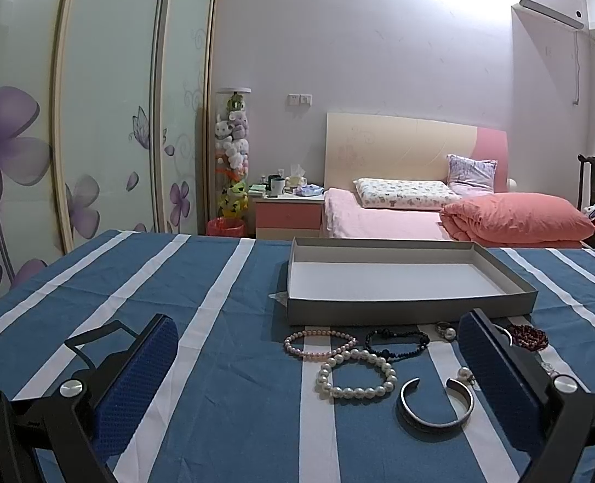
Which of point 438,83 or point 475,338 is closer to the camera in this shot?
point 475,338

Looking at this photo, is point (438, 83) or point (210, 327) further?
point (438, 83)

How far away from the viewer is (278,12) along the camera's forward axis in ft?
6.768

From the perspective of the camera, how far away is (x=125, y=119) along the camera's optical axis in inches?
49.22

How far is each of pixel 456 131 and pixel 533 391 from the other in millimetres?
2598

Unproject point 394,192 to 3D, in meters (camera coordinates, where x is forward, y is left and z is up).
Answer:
(2.033, -0.601, 0.302)

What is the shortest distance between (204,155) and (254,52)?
0.843 meters

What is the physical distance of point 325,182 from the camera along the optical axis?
238.0 centimetres

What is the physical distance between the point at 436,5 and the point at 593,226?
199.1 cm

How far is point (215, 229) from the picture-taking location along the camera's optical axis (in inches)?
85.64

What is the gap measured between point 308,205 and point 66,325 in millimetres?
1900

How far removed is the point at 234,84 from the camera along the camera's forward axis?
2.240m

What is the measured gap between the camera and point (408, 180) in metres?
2.350

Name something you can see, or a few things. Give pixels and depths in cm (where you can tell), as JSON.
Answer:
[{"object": "white pearl bracelet", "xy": [357, 374]}, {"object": "silver cuff", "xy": [436, 404], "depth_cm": 24.8}, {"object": "nightstand", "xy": [289, 212], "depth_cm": 218.8}, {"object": "black bead bracelet", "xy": [395, 341]}, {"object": "pink pearl strand", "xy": [316, 344]}, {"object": "cloth-covered table", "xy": [210, 300], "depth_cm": 41.2}]

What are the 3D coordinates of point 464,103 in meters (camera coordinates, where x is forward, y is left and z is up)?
(2.226, -1.288, 1.058)

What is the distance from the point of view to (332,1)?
2.025 metres

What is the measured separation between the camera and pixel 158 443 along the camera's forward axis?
0.666 ft

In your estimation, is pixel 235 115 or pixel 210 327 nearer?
pixel 210 327
